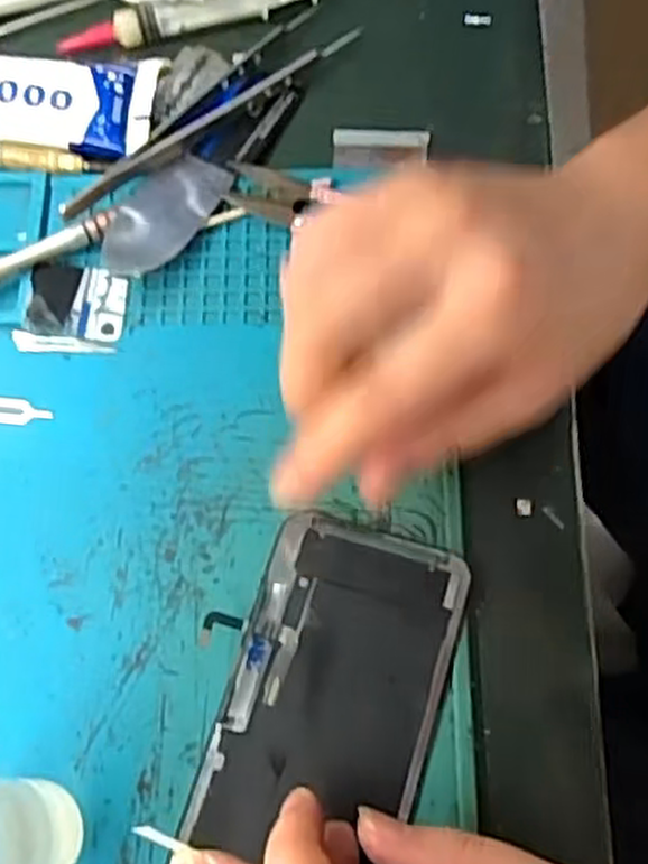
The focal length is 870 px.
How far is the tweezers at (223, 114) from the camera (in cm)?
35.5
